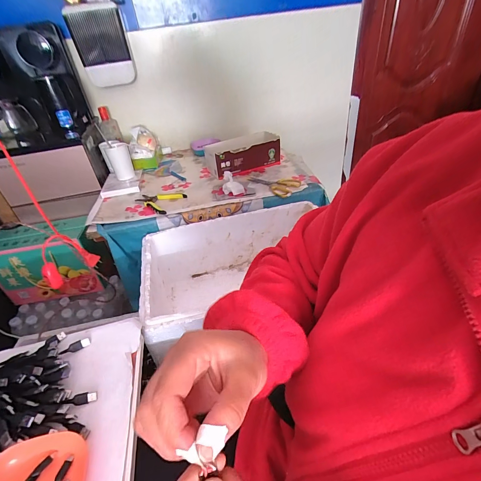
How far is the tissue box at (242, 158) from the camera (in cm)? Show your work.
Opposite edges: (206, 163), (280, 143)
True size across the view ≈ 28.1 cm
Apparent size = √((280 − 206)² + (163 − 143)²) = 77 px
Focal length ≈ 280 px
Depth = focal length × true size / apparent size = 280 × 28.1 / 77 = 102.2 cm
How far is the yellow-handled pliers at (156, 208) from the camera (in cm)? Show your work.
Opposite edges: (135, 200), (187, 197)
True size across the view ≈ 16.8 cm
Apparent size = √((187 − 135)² + (200 − 197)²) = 52 px
Depth = focal length × true size / apparent size = 280 × 16.8 / 52 = 90.5 cm
